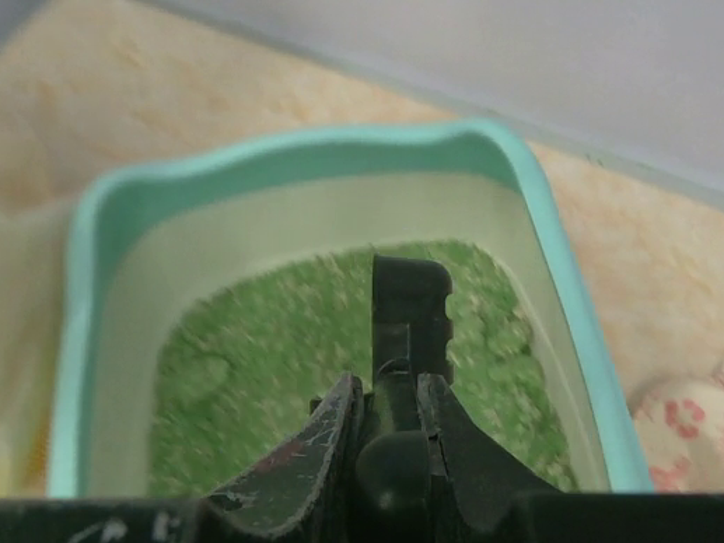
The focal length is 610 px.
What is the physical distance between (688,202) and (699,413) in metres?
0.220

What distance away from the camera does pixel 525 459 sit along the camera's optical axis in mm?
418

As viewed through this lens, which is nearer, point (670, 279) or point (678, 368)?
point (678, 368)

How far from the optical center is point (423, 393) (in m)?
0.125

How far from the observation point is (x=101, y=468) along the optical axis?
0.380 m

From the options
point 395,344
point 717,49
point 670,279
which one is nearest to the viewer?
point 395,344

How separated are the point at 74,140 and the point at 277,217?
0.885 ft

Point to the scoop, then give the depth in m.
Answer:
(411,304), 0.198 m

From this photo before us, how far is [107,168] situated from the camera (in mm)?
597

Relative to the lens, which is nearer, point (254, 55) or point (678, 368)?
point (678, 368)

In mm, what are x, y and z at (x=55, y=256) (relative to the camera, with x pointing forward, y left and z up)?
(322, 155, 7)

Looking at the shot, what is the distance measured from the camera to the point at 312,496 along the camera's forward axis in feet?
0.247

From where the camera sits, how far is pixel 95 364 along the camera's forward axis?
1.123ft

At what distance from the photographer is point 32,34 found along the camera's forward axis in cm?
69.6

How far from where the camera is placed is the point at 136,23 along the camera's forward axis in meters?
0.692

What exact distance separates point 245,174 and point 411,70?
285 mm

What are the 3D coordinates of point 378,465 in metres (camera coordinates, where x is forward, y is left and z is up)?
(0.091, -0.003, -0.030)

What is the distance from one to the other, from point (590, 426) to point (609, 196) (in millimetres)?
242
